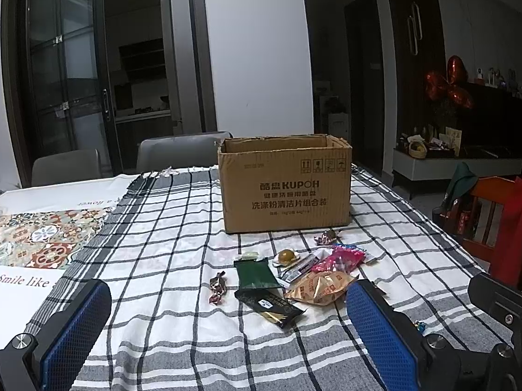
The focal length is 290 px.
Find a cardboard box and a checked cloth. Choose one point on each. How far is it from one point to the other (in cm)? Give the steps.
Cardboard box: at (279, 183), depth ~ 48.1 cm
Checked cloth: at (186, 382), depth ~ 24.3 cm
Gap in the image plane ~ 24.8 cm
Depth gap = 48.1 - 24.3 = 23.8 cm
Straight-line distance = sqrt(gap in the image plane**2 + depth gap**2) = sqrt(24.8**2 + 23.8**2) = 34.4 cm
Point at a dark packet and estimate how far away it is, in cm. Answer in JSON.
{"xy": [274, 309], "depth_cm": 32.4}
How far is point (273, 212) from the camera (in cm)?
50.3
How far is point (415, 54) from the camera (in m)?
2.011
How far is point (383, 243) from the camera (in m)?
0.440
